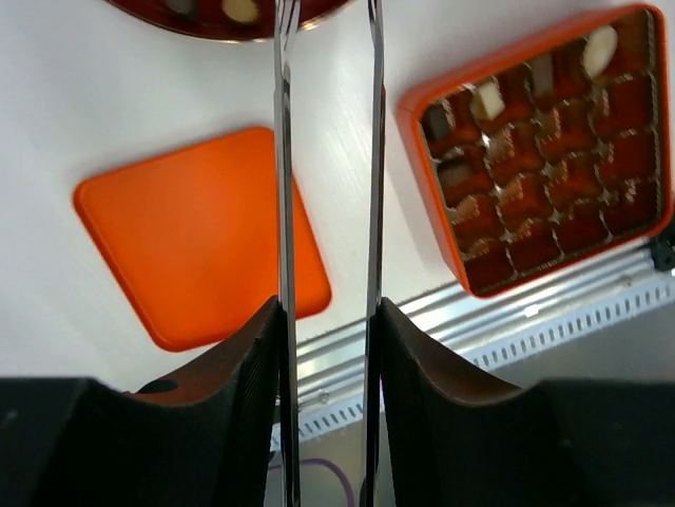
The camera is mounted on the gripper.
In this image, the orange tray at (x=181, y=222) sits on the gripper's left.
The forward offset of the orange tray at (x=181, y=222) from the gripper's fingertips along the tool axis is 17.8 cm.
